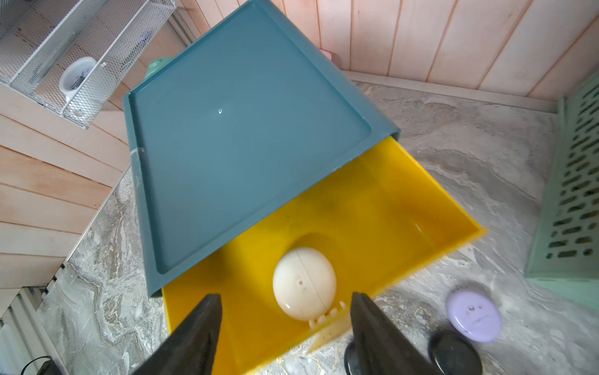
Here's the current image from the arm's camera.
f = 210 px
How far in front of the tool tip does the yellow plastic drawer at pixel (388, 211) sit along the gripper's axis, ignoring sideways offset? Tell me briefly.
About 7.1 centimeters along the axis.
pointing line of jaws within 1.5 centimeters of the round white earphone case at pixel (303, 282)
Reply YES or NO.
NO.
How much reach is still needed along the approach axis to get level with the round white earphone case at pixel (303, 282)? Tell me briefly.
3.5 centimeters forward.
The yellow plastic drawer at pixel (388, 211), left or right of the fingertips, and how much? Tell me briefly.
About 7.5 centimeters to the right.
Vertical offset of the yellow plastic drawer at pixel (388, 211) w.r.t. gripper axis, end-effector frame. Tell me briefly.
0.1 centimeters up in the tool frame.
